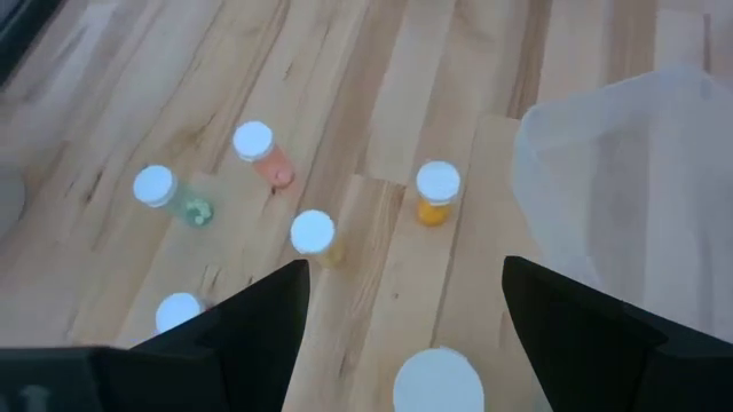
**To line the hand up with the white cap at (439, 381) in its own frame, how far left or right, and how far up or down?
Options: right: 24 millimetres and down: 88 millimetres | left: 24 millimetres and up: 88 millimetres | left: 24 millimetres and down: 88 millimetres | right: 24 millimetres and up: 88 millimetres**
right: 24 millimetres and down: 88 millimetres

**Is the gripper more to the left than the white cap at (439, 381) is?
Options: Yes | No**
Yes

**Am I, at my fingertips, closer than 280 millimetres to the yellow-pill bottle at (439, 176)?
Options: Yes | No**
Yes

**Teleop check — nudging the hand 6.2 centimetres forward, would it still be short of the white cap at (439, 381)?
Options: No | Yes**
No

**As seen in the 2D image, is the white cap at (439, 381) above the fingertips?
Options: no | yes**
no

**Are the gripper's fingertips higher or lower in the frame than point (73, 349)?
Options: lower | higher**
higher

